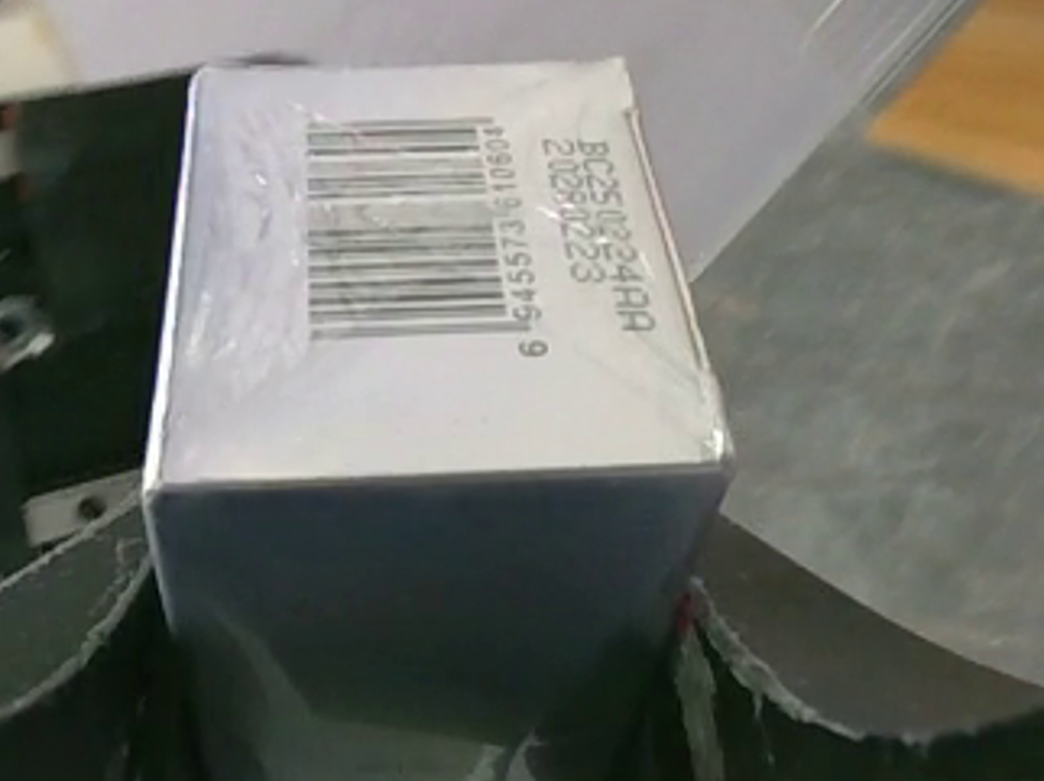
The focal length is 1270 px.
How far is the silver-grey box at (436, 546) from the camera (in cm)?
8.2
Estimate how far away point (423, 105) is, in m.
0.102
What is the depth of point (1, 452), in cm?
25.8
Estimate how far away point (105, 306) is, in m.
0.269
